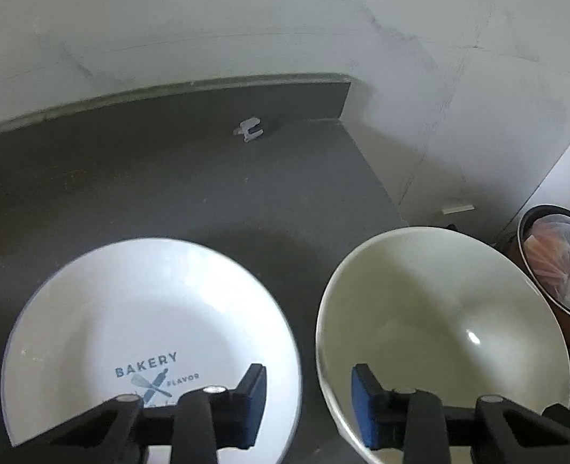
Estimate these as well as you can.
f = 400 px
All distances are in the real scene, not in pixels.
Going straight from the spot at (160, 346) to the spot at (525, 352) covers 22 cm.
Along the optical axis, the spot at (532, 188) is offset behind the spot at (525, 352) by 56 cm.
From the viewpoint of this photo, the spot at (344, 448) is 21 cm away.
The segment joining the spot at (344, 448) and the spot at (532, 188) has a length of 77 cm.
